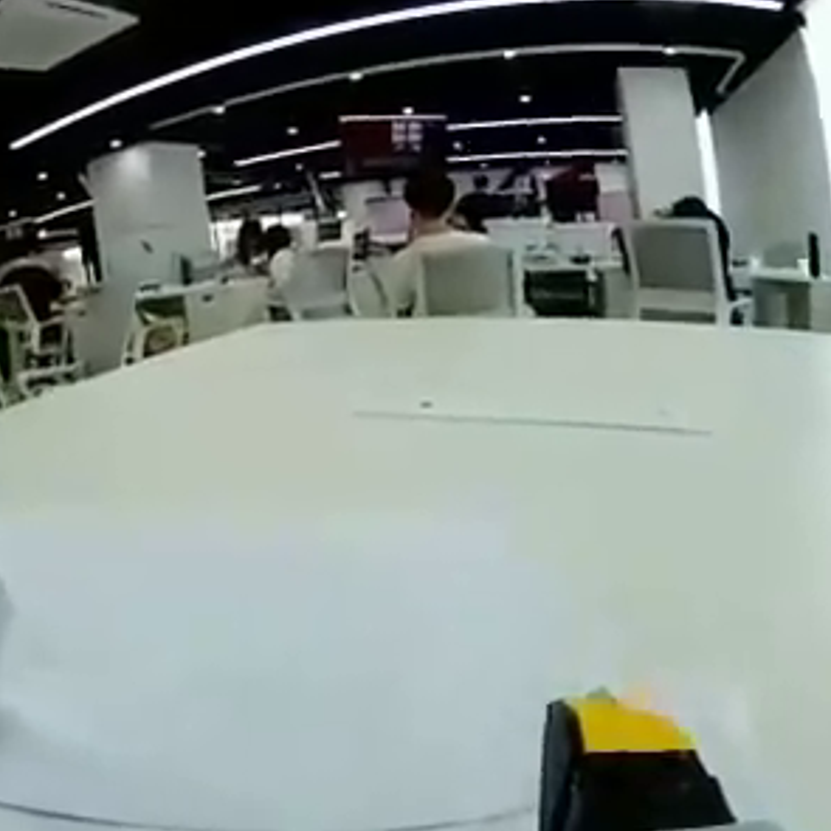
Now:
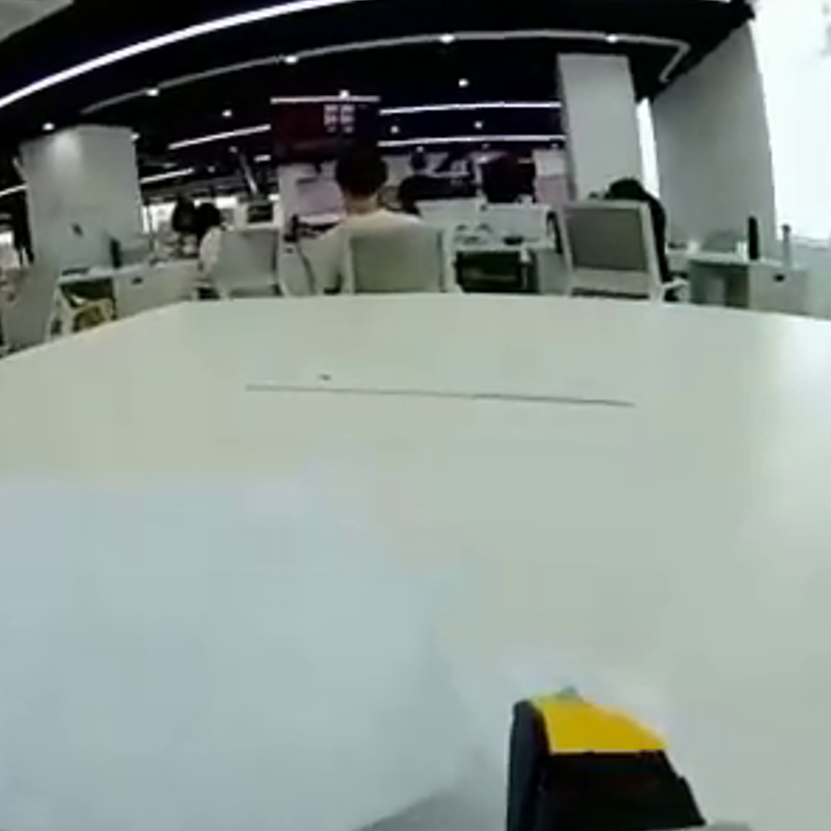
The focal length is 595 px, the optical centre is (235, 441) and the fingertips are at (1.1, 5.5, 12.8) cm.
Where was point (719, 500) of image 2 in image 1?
[789, 522]
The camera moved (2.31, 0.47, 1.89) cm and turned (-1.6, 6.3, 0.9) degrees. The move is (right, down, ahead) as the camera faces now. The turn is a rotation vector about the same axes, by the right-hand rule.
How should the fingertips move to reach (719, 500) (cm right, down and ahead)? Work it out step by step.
In image 1: (789, 522)
Lens distortion: too large to triangulate
Depth: about 21.0 cm
Right of the camera: about 22.8 cm
Down from the camera: about 2.8 cm
From the fingertips = (right, down, depth) - fingertips = (22.8, 2.8, 21.0) - (1.1, 5.5, 12.8) = (21.7, -2.7, 8.2) cm
Is that point where the fingertips would close? no
